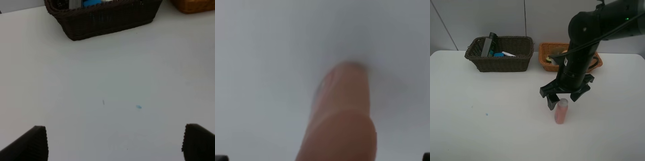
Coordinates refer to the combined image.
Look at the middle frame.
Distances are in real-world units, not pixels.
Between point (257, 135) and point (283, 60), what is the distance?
0.237ft

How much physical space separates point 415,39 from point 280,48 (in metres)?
0.102

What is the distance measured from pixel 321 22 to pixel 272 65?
2.04 inches

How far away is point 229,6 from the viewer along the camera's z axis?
179 mm

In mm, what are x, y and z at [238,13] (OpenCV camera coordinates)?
(-63, -50, 181)

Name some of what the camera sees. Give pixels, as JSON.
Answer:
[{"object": "bottle", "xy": [341, 137]}]

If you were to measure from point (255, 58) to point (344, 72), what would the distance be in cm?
7.1

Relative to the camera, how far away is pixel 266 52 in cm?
18.9

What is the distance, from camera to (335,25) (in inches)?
7.09

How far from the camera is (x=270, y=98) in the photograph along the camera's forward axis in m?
0.200

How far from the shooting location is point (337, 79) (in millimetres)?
172

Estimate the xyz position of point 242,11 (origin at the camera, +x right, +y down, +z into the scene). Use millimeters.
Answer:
(-60, -52, 180)

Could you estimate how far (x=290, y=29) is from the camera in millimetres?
182

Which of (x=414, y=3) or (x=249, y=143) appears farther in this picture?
(x=249, y=143)

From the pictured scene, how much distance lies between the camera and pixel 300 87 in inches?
7.72

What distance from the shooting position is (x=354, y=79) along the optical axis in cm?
17.3
